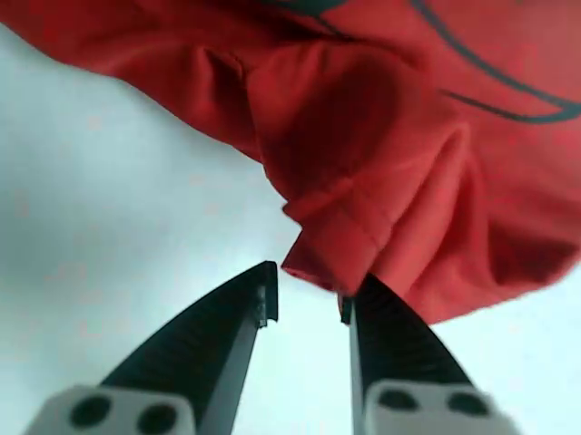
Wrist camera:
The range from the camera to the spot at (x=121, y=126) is 0.157 m.
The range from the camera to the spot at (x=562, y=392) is 0.201 m.
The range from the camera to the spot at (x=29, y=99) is 0.154 m.
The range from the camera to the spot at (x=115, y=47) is 0.134 m.
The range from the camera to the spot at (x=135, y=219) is 0.171 m.
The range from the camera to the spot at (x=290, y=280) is 0.181 m.
